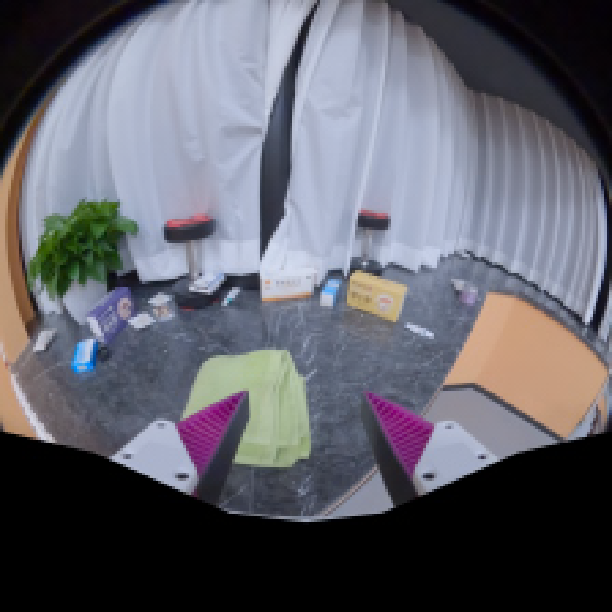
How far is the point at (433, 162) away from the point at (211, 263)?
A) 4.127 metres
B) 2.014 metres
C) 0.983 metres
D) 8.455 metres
C

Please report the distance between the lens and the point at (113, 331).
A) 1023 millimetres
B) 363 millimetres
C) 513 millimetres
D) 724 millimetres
C

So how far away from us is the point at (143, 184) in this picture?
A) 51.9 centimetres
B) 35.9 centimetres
A

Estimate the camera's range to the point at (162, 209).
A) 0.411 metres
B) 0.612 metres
B

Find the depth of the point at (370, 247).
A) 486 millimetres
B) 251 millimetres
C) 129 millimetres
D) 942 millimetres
D

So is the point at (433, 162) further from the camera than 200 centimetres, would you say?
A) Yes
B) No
B

